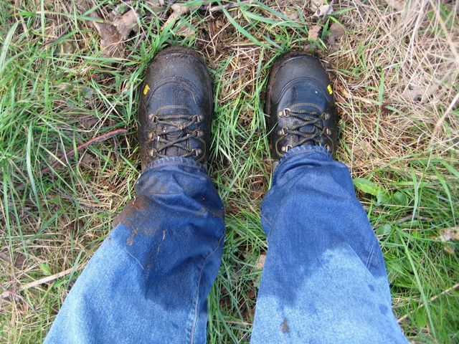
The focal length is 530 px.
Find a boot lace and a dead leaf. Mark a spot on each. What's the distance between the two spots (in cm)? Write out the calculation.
Boot lace: pixel (175, 135), depth ≈ 86.6 cm
Dead leaf: pixel (126, 24), depth ≈ 83.7 cm
Offset across the image ≈ 19.0 cm
Depth offset = 86.6 − 83.7 = 2.9 cm
Total distance = √(offset across the image² + depth offset²) = √(19.0² + 2.9²) = 19.2 cm
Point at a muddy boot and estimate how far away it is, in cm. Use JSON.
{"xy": [176, 107], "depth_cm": 87.4}
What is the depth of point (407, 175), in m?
0.855
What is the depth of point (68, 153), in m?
0.856
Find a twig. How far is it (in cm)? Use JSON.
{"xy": [78, 149], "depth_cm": 85.7}
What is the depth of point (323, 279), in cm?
67.5
